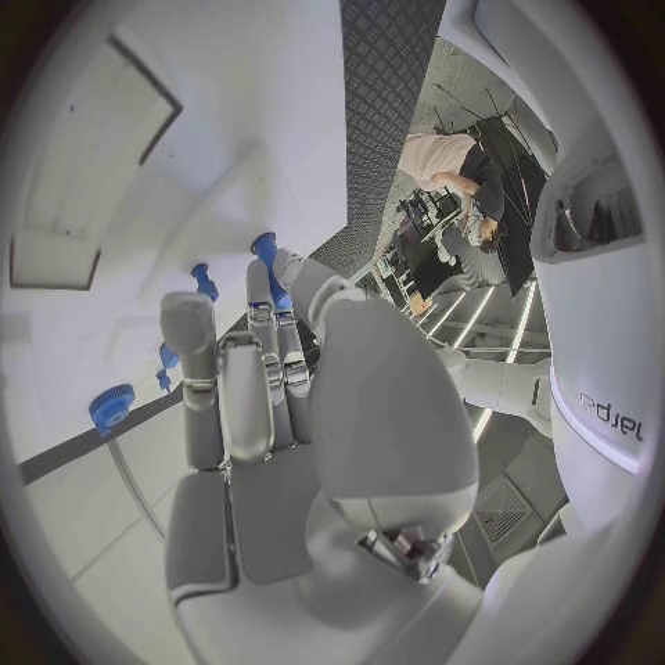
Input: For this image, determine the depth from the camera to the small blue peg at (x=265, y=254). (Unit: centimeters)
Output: I'd say 12.1 cm.
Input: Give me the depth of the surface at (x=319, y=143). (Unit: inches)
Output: The camera is 3.4 in from the surface at (x=319, y=143).
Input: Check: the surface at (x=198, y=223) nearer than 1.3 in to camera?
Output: No.
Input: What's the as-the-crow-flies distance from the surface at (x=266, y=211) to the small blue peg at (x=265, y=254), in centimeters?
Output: ~2.4 cm
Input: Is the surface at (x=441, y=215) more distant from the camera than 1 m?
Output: Yes.
